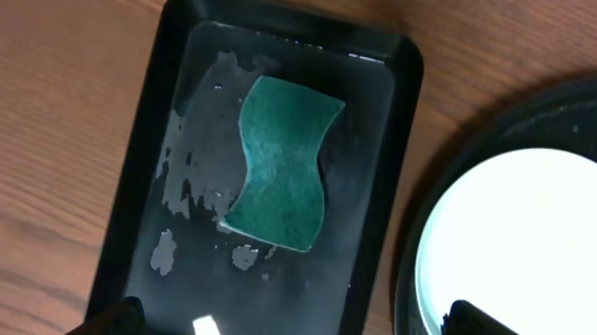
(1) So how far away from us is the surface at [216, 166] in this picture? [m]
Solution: Approx. 0.313 m.
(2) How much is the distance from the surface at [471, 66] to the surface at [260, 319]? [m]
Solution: Approx. 0.260 m.
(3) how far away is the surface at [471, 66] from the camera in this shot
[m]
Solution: Approx. 0.325 m.
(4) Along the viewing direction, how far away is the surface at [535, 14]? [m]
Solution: Approx. 0.328 m.
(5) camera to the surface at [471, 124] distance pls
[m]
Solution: Approx. 0.322 m.
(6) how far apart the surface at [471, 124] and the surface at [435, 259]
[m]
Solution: Approx. 0.111 m.
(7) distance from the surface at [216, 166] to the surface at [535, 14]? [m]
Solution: Approx. 0.285 m.
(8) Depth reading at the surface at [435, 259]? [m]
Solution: Approx. 0.309 m.
